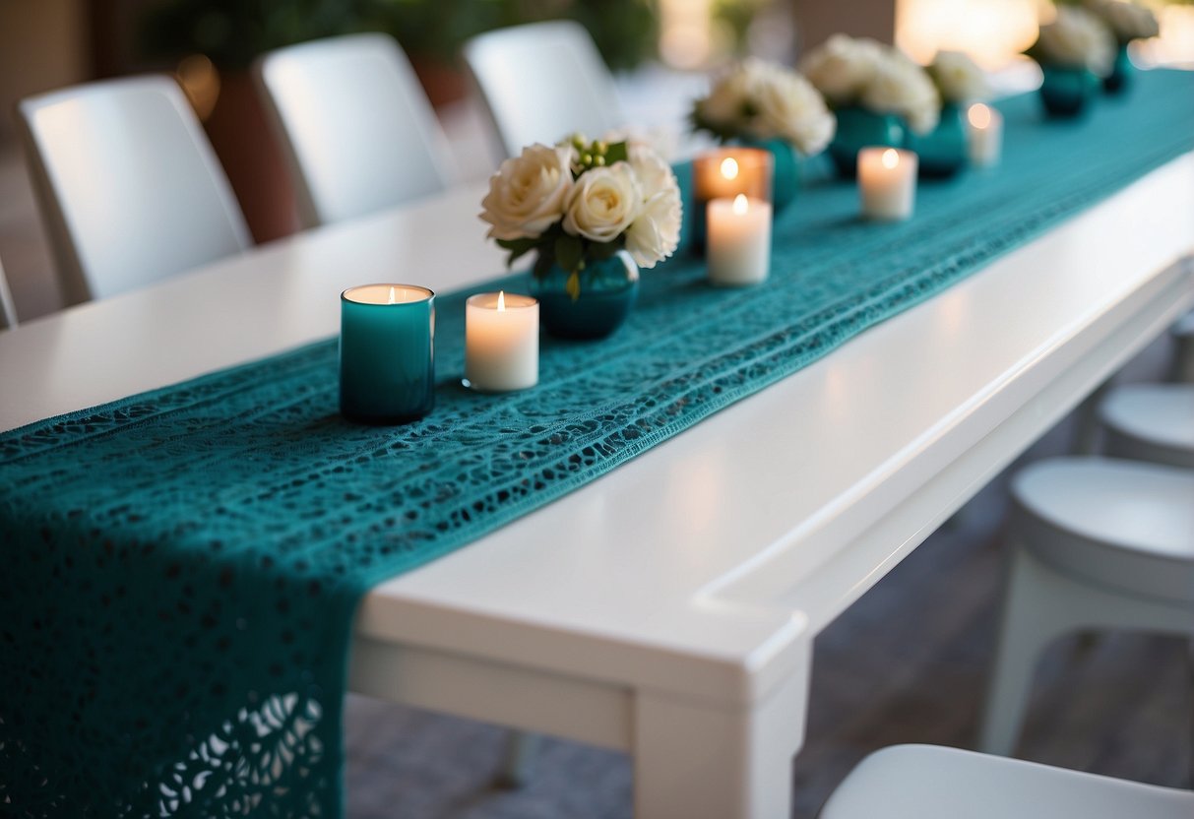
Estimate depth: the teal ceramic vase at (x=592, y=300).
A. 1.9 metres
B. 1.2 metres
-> A.
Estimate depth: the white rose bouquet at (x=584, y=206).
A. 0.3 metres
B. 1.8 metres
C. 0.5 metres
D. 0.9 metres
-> B.
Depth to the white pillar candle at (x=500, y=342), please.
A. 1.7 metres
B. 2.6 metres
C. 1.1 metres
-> A.
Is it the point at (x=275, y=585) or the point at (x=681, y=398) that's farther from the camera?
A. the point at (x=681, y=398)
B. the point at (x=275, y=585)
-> A.
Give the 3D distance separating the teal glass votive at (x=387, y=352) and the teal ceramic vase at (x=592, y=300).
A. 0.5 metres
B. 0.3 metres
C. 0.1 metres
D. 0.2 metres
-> B.
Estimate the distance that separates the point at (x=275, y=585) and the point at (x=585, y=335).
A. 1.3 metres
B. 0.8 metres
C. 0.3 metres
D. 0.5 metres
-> D.
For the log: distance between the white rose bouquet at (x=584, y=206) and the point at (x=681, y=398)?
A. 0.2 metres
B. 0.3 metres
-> A.
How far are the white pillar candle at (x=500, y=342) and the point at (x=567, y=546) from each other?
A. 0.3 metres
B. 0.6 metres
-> A.
